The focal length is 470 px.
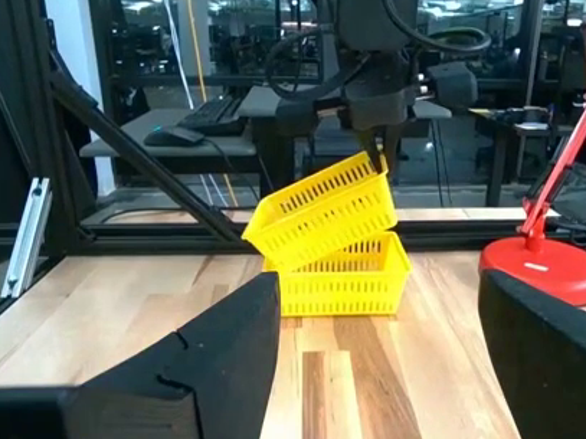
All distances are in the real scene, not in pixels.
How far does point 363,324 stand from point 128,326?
9.53 inches

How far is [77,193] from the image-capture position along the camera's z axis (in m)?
0.661

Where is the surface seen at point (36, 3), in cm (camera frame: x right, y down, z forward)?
(-29.3, -24.9, 55.8)

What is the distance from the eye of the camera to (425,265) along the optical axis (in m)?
0.609

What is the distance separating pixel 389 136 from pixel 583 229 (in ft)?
1.256

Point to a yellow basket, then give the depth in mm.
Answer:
(321, 207), 446 mm

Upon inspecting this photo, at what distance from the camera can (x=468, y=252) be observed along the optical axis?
64.3 centimetres

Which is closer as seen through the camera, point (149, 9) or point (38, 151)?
point (38, 151)

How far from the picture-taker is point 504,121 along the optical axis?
2.445 m

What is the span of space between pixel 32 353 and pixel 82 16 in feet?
10.811

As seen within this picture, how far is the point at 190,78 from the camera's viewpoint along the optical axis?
11.604 ft

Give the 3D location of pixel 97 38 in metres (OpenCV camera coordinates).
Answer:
(-1.389, -1.299, 3.434)

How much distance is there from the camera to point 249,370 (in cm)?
8.0

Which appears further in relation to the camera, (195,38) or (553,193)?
(195,38)

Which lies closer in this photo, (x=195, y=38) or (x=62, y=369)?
(x=62, y=369)

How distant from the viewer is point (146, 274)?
607mm

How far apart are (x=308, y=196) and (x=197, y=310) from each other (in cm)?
17.7

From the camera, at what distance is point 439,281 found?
565 mm
